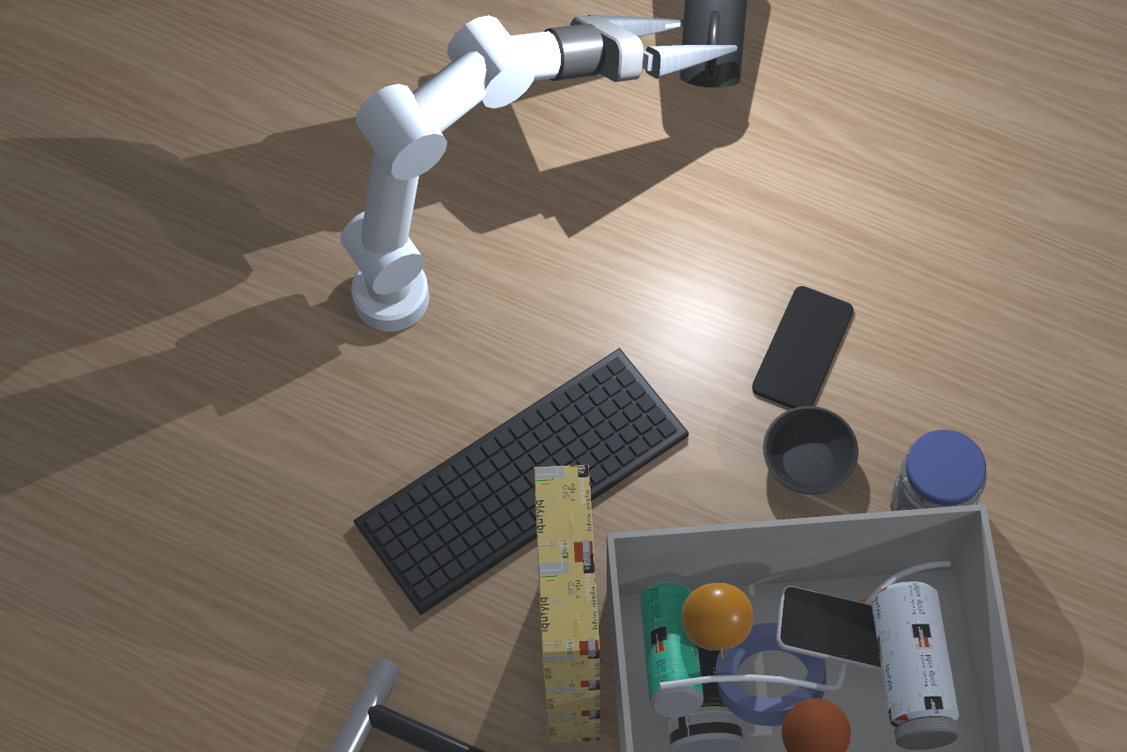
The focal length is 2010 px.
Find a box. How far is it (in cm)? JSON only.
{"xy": [568, 602], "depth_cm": 183.5}
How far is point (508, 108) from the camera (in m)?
2.427
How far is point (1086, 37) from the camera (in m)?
2.458
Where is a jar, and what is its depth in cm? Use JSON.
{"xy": [916, 666], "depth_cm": 192.0}
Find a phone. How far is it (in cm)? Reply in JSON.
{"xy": [802, 348], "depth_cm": 226.8}
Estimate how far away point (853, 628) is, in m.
1.997
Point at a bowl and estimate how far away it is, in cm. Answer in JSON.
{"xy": [810, 450], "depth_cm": 221.7}
